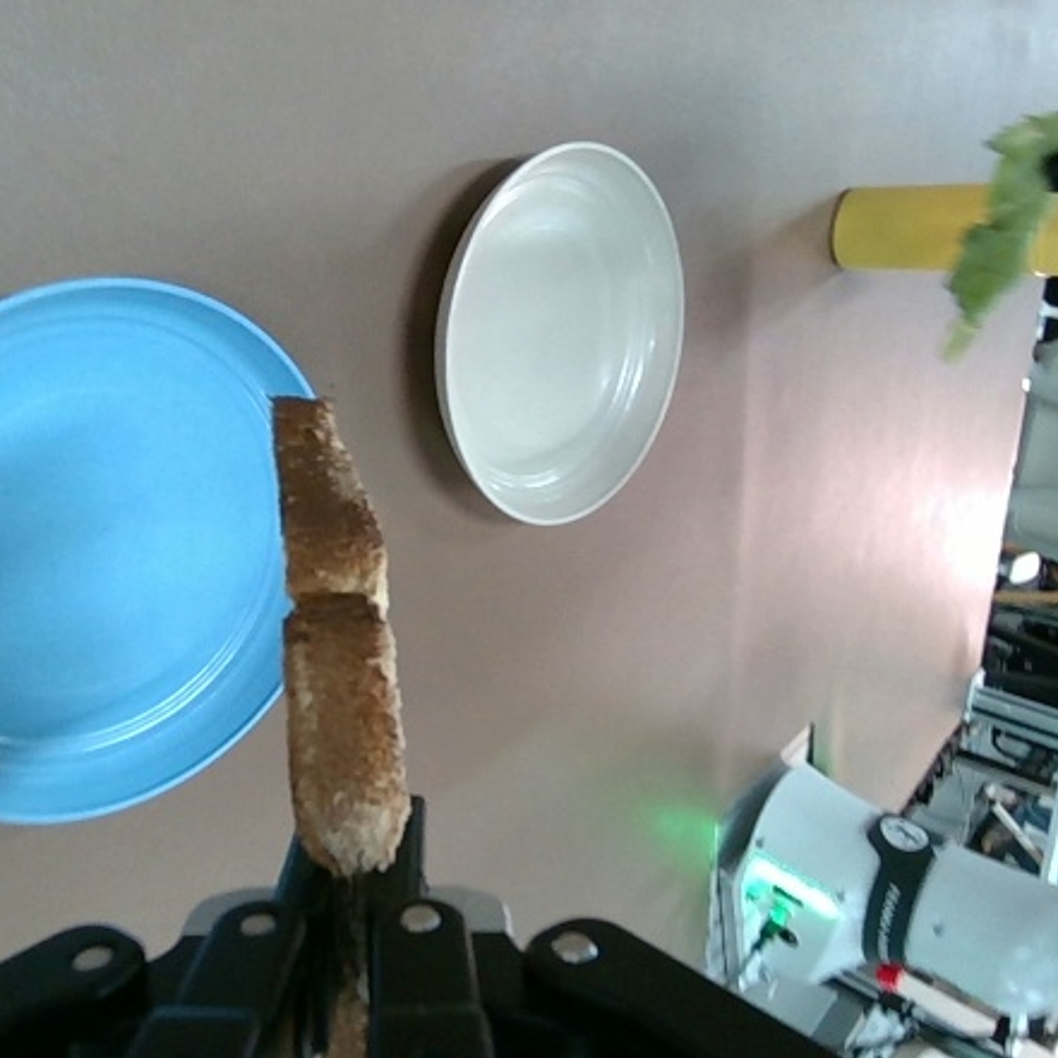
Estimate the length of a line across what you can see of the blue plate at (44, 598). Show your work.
Real size ~ 19.3 cm
Edge pixels: (18, 822), (75, 281)
Size in the image = sqrt((75 - 18)**2 + (822 - 281)**2) = 544 px
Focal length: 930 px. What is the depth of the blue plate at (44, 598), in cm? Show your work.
Depth = focal length * real size / size in the image = 930 * 19.3 / 544 = 33.0 cm
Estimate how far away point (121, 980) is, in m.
0.11
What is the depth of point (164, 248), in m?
0.35
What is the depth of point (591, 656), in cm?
63.3
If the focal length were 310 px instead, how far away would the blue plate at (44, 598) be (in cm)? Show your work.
Depth = focal length * real size / size in the image = 310 * 19.3 / 544 = 11.0 cm
